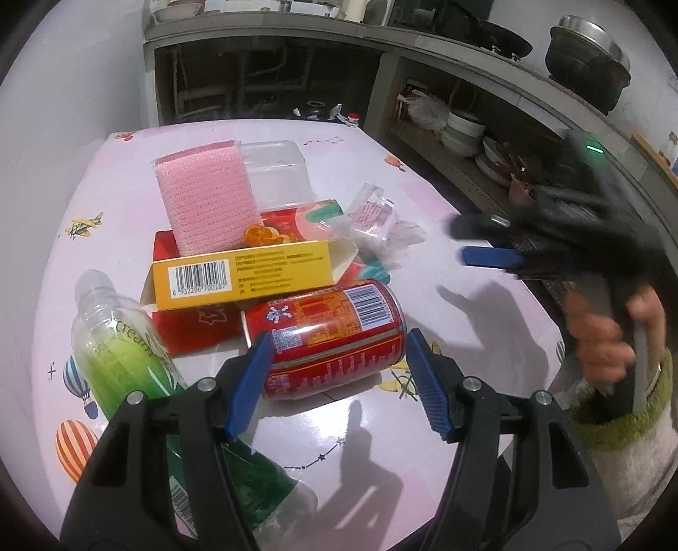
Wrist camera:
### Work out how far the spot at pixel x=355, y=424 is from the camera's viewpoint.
Approximately 15.6 cm

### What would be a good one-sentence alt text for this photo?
A gripper reaches toward a cluttered pile of packaged items on a patterned table in a kitchen.

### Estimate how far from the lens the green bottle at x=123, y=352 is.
Approximately 10.1 cm

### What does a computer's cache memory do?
It keeps frequently used data close to the processor so it can be accessed more quickly.

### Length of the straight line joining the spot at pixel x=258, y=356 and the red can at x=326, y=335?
Approximately 4.5 cm

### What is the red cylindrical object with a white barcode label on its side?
A red can

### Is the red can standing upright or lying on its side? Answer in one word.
Lying

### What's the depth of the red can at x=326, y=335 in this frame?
Approximately 13.2 cm

